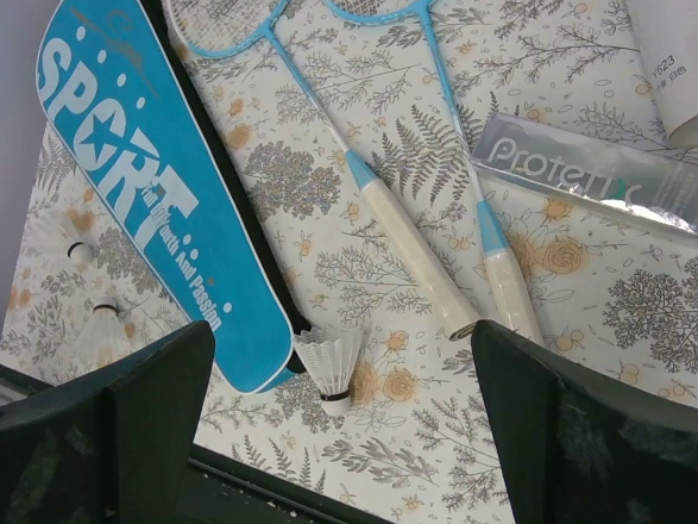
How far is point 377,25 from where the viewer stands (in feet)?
1.562

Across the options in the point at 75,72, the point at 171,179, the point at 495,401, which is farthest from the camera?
the point at 75,72

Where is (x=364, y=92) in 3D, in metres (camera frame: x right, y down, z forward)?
(0.015, -0.170, 0.470)

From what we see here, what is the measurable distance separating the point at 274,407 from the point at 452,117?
0.325 m

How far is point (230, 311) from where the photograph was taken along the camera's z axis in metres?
0.481

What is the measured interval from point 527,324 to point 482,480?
130mm

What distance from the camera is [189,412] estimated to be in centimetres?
12.6

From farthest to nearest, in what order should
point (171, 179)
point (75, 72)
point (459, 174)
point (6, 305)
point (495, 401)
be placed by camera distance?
1. point (6, 305)
2. point (75, 72)
3. point (171, 179)
4. point (459, 174)
5. point (495, 401)

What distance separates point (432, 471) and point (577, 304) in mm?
178

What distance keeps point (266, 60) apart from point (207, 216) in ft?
0.633

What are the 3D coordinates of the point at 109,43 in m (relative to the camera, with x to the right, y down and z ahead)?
(-0.337, -0.308, 0.654)

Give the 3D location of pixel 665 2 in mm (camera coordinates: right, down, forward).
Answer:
(209, -171, 310)

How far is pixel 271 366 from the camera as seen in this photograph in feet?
1.459

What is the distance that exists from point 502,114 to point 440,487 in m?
0.303

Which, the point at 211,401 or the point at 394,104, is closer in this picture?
the point at 394,104

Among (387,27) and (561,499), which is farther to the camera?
(387,27)

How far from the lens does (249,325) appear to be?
0.465 meters

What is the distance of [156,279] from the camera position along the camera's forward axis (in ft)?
1.856

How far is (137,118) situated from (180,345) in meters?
0.582

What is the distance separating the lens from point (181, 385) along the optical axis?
0.395 feet

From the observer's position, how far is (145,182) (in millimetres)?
583

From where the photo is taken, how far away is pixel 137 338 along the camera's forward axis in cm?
56.9

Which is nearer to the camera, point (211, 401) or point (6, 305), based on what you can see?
point (211, 401)
